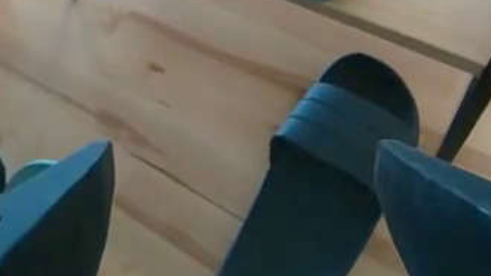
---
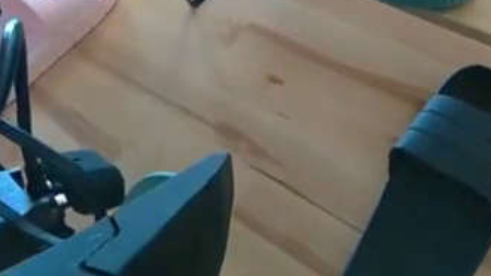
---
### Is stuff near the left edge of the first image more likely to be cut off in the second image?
No.

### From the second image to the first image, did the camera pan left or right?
Right.

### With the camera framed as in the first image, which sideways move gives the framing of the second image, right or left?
Left.

